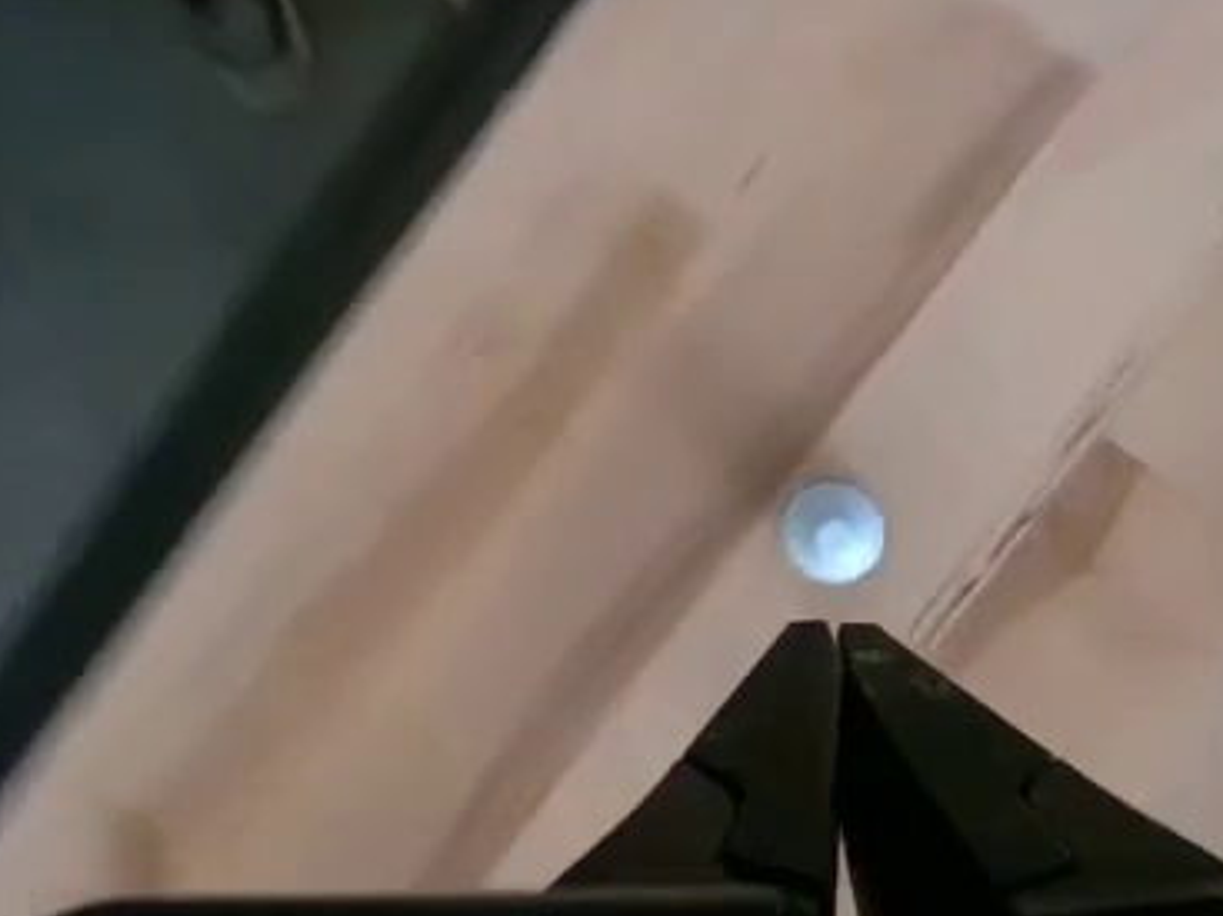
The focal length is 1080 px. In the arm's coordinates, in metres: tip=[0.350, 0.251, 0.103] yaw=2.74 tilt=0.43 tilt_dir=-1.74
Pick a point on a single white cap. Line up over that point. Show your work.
Single white cap: at (831, 531)
Where the gripper would land: (840, 602)
Offset right in the picture ≈ -0.002 m
Offset up in the picture ≈ 0.014 m
Picture right, in the arm's axes = (cos(yaw), sin(yaw)) = (cos(2.74), sin(2.74)) = (-0.920, 0.391)
Picture up, in the arm's axes = (-sin(yaw), cos(yaw)) = (-0.391, -0.920)
Move = offset right × picture right + offset up × picture up = -0.002 × (-0.920, 0.391) + 0.014 × (-0.391, -0.920) = (-0.004, -0.014) m
Target = tip + move = (0.350, 0.251) + (-0.004, -0.014) = (0.346, 0.237) m
Length of the move = √((-0.004)² + (-0.014)²) = 0.015 m
Lined up already (within 0.02 m)? 0.015 < 0.02, so yes
